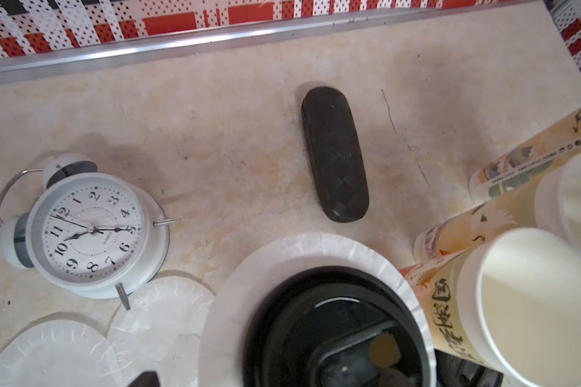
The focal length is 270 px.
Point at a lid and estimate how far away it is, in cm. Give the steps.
Pixel: (311, 374)
Opposite edges: (243, 370), (429, 372)
Apparent span = √((429 - 243)² + (372 - 370)²) = 186 px
Actual span ≈ 8.1 cm
Distance = focal length · actual span / apparent span = 270 · 8.1 / 186 = 11.8 cm
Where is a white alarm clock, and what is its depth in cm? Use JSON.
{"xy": [93, 236], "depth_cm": 25.4}
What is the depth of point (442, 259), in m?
0.211
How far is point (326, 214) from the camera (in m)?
0.314
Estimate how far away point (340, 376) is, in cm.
12.0
